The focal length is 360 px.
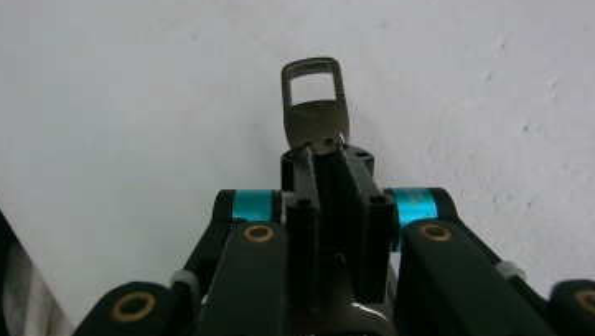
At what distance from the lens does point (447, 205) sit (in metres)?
0.09

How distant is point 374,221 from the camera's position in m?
0.08

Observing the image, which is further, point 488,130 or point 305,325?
point 488,130

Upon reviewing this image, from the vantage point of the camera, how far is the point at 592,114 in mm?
156

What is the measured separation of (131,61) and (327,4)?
0.10 m

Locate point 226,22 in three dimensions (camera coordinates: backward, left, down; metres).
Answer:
(-0.177, 0.036, -0.073)

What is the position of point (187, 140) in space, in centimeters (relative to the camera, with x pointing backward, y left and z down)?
(-15.9, 4.9, -1.2)

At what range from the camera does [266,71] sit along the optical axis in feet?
0.55

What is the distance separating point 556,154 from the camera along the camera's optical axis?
0.15 m

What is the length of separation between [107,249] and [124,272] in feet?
0.04

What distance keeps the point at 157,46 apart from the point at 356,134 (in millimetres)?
108

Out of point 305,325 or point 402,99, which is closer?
point 305,325

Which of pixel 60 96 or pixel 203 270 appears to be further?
pixel 60 96

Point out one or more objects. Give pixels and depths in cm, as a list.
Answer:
- metal carabiner [313,104]: 12.4 cm

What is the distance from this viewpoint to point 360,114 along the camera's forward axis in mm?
160

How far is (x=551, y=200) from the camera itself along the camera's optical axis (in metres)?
0.15

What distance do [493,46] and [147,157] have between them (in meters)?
0.17

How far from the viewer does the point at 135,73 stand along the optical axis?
17.2 cm
